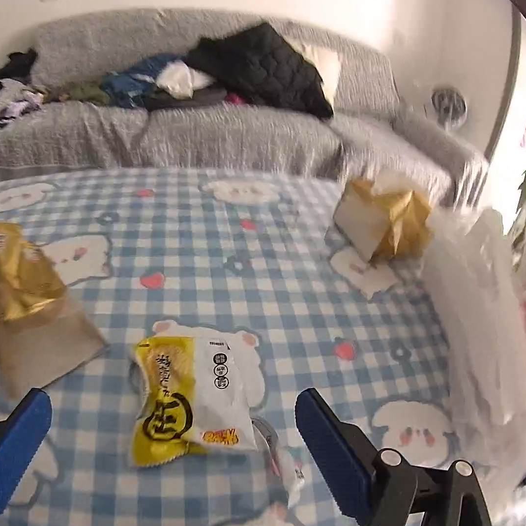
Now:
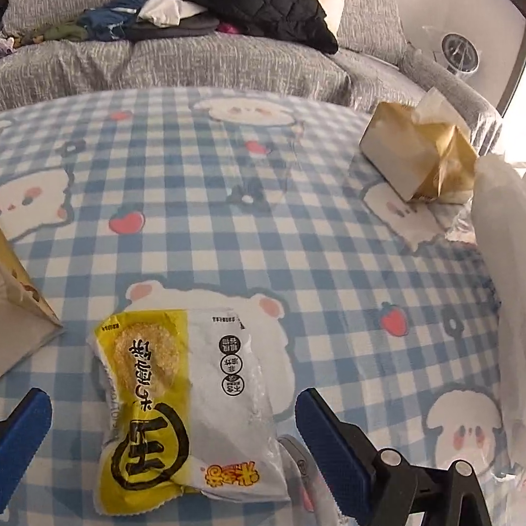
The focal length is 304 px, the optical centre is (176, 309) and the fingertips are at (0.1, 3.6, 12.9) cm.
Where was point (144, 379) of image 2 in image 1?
[165, 378]
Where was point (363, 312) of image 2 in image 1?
[319, 343]
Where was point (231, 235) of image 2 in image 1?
[225, 291]
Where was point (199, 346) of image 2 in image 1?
[200, 358]
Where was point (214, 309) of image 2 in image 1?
[211, 338]
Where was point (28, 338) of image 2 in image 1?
[83, 352]
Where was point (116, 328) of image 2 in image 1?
[147, 346]
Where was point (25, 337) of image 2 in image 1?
[81, 351]
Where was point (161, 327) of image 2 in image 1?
[177, 347]
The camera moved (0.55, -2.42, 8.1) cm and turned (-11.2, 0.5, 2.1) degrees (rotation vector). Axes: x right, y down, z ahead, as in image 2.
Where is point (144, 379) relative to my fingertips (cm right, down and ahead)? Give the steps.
In image 1: (165, 378)
Lens distortion: small
Without the rotation = (165, 378) rotated by (11.2, -0.5, -2.1) degrees = (164, 318)
Disparity in y = 318 - 379 = -61 px
Pixels from centre = 318 - 309 = 9 px
Depth = (focal length × move down - pixels from centre × move ahead) / disparity = (304 × (-2.42) - 9 × 8.1) / (-61) = (-735.68 - 72.9) / (-61) = -808.58 / (-61) = 13.3 cm
Right of the camera = (x - centre x) × depth / focal length = (144 - 176) × 13.3 / 304 = -1.4 cm
Down from the camera = (y - centre y) × depth / focal length = (379 - 309) × 13.3 / 304 = 3.1 cm
From the fingertips = (right, down, depth) - fingertips = (-1.4, 3.1, 13.3) - (0.1, 3.6, 12.9) = (-1.5, -0.5, 0.4) cm
If I closed now, would that point be between the fingertips? yes
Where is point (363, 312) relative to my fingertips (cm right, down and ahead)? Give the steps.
In image 1: (319, 343)
Lens distortion: too large to triangulate
Depth by eye ≈ 16.2 cm
Right of the camera ≈ 11.5 cm
Down from the camera ≈ 0.2 cm
From the fingertips = (right, down, depth) - fingertips = (11.5, 0.2, 16.2) - (0.1, 3.6, 12.9) = (11.4, -3.4, 3.3) cm
If I closed now, would that point be between the fingertips? no
